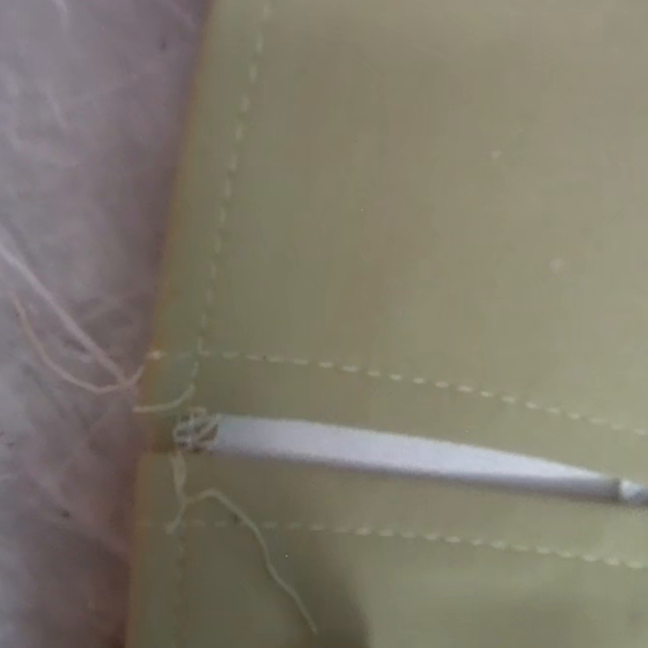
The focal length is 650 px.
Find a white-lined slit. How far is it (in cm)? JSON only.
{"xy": [419, 463], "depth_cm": 9.5}
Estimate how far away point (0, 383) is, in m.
0.089
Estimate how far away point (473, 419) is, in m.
0.093
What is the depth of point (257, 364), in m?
0.091
